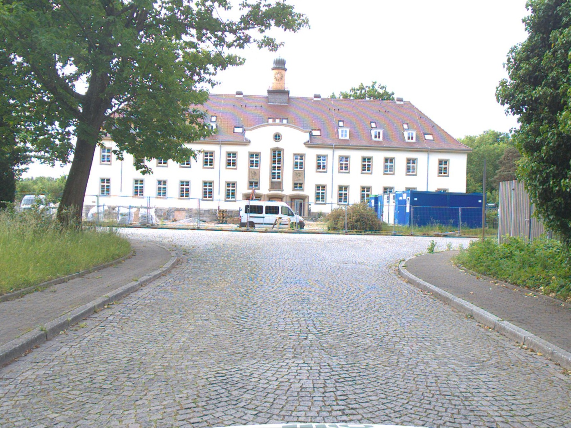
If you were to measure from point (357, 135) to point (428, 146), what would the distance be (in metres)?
9.46

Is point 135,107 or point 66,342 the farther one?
point 135,107

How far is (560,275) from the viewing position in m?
10.6

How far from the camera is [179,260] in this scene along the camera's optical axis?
17790mm

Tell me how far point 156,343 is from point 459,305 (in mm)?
5872

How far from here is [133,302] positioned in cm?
963

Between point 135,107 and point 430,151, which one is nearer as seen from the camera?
point 135,107

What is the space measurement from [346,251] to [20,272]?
13.5 m

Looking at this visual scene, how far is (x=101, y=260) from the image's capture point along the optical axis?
14008 millimetres

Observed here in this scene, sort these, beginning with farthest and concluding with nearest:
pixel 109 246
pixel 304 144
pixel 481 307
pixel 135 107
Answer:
pixel 304 144
pixel 135 107
pixel 109 246
pixel 481 307

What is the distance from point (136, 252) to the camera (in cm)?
1835

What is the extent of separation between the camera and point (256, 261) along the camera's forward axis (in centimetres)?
1644

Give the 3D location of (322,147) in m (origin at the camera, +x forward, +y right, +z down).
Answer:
(75.22, 4.86, -8.36)

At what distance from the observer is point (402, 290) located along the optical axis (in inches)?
467

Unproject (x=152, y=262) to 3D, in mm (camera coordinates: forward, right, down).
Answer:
(15629, -3576, 1240)

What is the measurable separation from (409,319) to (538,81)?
5.35 meters

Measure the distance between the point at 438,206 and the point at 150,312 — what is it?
38.6 metres

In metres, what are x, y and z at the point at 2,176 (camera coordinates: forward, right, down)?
(22.12, -10.76, -1.37)

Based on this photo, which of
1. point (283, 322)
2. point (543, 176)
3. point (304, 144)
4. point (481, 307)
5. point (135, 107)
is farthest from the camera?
point (304, 144)

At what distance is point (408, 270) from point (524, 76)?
596 cm

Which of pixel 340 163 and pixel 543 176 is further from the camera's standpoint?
pixel 340 163

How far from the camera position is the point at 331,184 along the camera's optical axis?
247 feet

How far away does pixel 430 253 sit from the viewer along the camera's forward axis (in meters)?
21.0
